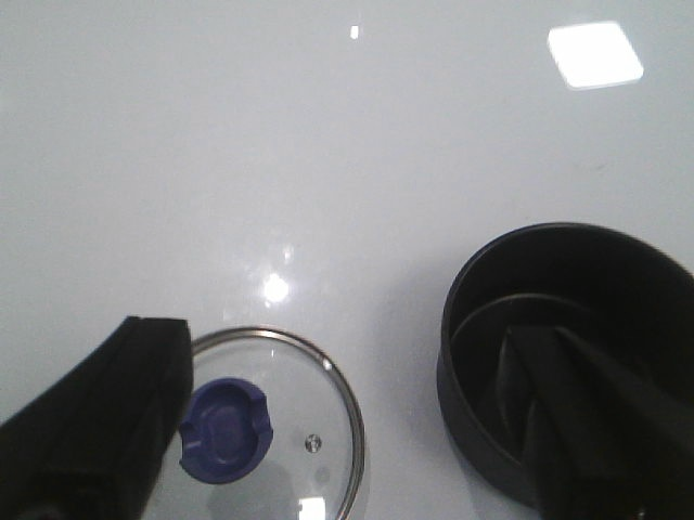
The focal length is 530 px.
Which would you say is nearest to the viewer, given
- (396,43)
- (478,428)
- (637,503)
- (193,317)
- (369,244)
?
(637,503)

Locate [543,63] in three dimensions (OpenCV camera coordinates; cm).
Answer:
(21.5, -18.9, 58.7)

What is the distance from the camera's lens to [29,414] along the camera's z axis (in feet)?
0.263

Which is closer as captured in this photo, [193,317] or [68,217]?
[193,317]

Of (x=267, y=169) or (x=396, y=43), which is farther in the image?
(x=396, y=43)

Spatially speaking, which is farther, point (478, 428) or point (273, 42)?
point (273, 42)

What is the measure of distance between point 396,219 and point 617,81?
0.297 m

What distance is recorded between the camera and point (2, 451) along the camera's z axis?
0.239ft

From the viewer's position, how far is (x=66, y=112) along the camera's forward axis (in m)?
0.566

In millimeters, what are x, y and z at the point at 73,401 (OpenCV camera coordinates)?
(-42, 25, 82)

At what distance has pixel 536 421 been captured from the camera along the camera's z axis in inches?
3.60

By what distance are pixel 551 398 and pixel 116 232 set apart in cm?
45.9

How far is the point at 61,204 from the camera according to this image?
49.8 cm

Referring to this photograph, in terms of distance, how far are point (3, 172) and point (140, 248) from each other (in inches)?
6.96

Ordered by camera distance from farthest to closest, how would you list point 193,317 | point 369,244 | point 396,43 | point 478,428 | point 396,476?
point 396,43, point 369,244, point 193,317, point 396,476, point 478,428

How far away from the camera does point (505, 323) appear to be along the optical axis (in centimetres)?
41.4

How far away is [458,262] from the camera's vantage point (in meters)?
0.451

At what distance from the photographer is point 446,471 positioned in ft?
1.187

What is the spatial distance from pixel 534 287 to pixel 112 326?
1.102ft

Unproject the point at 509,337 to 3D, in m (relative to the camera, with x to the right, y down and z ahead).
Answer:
(0.033, 0.021, 0.108)

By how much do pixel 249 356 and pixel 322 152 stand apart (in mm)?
217

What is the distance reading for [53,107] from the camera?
570 millimetres

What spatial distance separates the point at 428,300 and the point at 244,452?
0.606 feet
